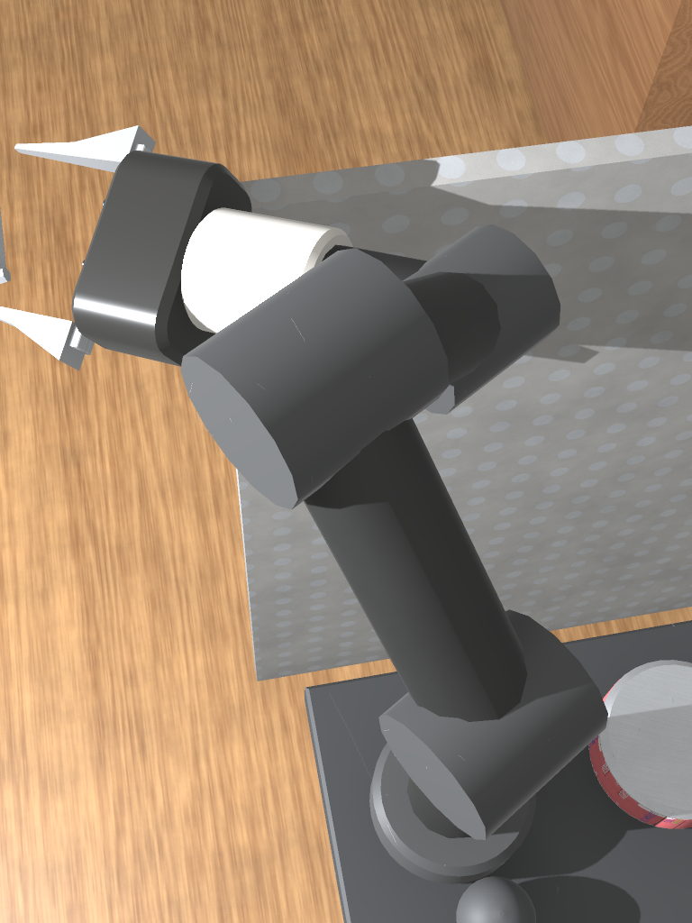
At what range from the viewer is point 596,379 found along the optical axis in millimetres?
965

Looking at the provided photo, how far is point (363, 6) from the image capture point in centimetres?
203.5

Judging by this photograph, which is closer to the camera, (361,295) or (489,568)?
(361,295)

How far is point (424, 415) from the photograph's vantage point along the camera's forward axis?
3.170 feet

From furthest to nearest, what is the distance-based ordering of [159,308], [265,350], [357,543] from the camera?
[159,308]
[357,543]
[265,350]

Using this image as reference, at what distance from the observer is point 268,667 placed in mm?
1475

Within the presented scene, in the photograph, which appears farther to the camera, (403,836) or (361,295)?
(403,836)

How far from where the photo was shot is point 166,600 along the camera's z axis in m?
1.560

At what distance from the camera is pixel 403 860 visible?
0.628 metres

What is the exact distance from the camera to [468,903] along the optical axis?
60.9 cm

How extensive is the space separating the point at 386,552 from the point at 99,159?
0.342m

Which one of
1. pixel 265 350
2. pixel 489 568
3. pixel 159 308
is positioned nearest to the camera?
pixel 265 350

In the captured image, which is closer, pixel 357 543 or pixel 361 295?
pixel 361 295

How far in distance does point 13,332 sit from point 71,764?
2.034ft

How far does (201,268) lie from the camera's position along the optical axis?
0.613 metres

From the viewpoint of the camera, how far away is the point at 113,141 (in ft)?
2.214

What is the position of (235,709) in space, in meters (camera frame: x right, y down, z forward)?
(-0.135, 0.303, 1.501)

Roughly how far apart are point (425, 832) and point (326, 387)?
12.08 inches

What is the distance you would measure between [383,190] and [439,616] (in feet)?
1.079

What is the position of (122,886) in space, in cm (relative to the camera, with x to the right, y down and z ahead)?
(-25.6, 48.5, 140.4)

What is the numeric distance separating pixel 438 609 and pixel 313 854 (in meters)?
1.055

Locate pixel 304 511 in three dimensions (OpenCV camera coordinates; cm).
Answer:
(-3.7, 4.4, 108.6)

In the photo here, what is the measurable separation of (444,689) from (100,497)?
1.204 meters
